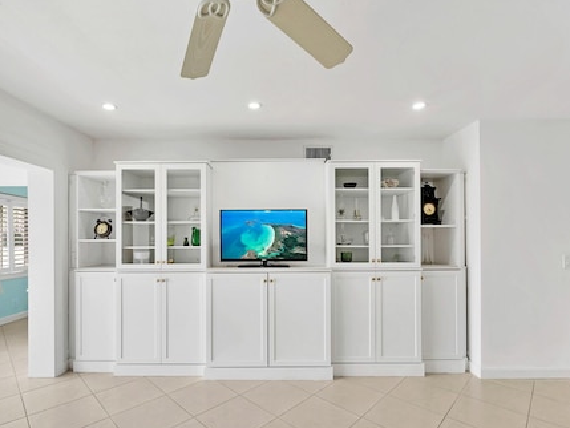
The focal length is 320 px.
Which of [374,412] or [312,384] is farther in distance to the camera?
[312,384]

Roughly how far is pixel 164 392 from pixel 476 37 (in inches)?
137

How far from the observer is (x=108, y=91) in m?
2.57

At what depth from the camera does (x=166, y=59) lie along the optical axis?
212 cm

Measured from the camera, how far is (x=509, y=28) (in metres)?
1.89

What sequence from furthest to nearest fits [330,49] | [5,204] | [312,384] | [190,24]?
[5,204] → [312,384] → [190,24] → [330,49]

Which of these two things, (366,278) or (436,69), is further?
(366,278)

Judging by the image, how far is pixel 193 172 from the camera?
345 cm

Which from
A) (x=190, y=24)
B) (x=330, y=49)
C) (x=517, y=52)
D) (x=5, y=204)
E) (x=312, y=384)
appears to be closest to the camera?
(x=330, y=49)

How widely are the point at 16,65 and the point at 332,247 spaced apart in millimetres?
2919

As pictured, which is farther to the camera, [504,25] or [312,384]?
[312,384]

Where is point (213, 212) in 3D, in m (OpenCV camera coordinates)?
(-0.82, -0.01, 3.63)

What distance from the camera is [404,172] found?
3.64 m

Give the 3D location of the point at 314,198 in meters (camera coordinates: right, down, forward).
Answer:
(0.32, -0.16, 3.69)

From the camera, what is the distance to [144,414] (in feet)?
7.89

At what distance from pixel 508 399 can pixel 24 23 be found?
4.31 metres

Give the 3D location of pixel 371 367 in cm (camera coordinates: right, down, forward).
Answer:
(86, 155, 319)

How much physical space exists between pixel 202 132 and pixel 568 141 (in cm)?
368

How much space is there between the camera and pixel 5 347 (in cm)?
387

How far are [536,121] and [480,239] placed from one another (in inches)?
49.7

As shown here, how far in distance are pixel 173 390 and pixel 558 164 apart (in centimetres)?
426

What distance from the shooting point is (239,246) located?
344 centimetres

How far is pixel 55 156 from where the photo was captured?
316cm
